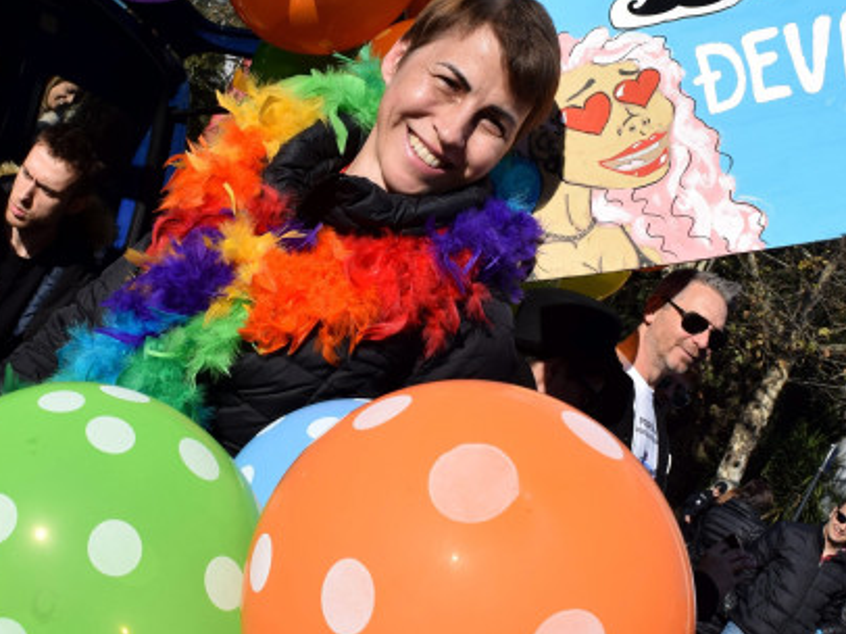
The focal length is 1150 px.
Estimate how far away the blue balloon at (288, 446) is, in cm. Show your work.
Edges: (366, 399), (259, 508)
Physical size ≈ 23.6 cm
Size in the image = sqrt((366 - 259)^2 + (508 - 399)^2) = 153 px
Distance from the camera = focal length * physical size / size in the image = 1150 * 23.6 / 153 = 177.4 cm
